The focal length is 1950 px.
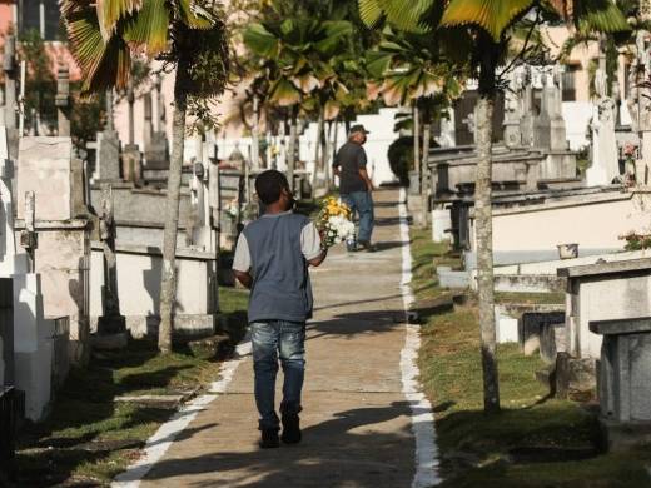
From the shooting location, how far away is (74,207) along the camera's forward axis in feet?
62.2

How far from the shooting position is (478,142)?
45.8 feet

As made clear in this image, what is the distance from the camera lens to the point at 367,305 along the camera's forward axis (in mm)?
25217

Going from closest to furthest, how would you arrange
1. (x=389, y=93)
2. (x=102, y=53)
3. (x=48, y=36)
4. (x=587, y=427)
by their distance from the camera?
(x=587, y=427) → (x=102, y=53) → (x=389, y=93) → (x=48, y=36)

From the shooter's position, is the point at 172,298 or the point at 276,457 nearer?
the point at 276,457

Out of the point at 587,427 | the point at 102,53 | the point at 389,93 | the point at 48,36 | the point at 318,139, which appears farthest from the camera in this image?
the point at 48,36

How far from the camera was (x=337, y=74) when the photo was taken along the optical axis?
38.1 m

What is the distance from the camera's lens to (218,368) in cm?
1890

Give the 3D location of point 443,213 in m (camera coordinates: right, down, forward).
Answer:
(2.05, -0.53, 33.83)

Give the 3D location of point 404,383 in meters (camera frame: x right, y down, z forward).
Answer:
(0.71, 1.25, 17.48)

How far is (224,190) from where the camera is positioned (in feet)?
132

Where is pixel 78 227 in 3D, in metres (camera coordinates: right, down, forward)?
(-2.27, -0.15, 17.93)

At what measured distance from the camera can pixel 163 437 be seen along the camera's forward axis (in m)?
13.8

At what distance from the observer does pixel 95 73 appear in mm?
19135

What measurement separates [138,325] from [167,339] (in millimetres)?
1780

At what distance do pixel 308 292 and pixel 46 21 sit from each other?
6554cm

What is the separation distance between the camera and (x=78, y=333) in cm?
1768

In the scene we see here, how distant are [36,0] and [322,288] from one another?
2072 inches

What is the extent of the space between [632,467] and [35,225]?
8.42 meters

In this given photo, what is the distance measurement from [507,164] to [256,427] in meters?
22.4

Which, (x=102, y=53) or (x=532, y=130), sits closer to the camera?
(x=102, y=53)

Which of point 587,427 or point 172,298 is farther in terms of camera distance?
point 172,298

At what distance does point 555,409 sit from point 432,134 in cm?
4692
